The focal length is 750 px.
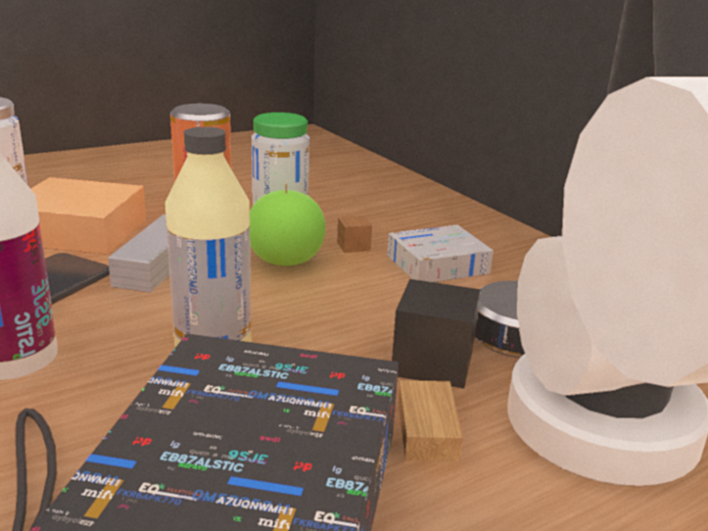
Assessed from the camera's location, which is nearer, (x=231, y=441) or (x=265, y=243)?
(x=231, y=441)

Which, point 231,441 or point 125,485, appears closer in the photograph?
point 125,485

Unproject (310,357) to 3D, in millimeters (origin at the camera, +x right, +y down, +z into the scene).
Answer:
(-29, 61, 497)

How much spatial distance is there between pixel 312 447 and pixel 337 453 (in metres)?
0.01

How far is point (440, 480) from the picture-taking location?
1.576 ft

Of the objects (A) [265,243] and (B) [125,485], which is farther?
(A) [265,243]

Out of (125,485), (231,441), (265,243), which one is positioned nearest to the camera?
(125,485)

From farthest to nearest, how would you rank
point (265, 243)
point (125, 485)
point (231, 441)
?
point (265, 243) → point (231, 441) → point (125, 485)

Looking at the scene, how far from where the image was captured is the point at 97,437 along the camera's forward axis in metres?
0.51

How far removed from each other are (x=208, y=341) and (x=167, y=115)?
731mm

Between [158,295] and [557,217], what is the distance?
454 mm

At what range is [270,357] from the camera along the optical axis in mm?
495

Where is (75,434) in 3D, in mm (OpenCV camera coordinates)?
(-188, 114, 508)

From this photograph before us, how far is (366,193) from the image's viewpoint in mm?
983

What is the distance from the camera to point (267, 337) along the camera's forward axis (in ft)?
2.08

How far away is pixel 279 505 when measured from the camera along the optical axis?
0.37 meters

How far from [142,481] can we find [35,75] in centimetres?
82.2

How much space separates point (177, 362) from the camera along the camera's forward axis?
1.590ft

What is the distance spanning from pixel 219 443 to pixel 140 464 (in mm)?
43

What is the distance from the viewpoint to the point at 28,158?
1055 millimetres

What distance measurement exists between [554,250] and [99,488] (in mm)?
302

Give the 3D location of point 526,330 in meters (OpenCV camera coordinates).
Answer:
(0.122, 0.046, 0.526)

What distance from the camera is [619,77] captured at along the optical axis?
42.8 centimetres
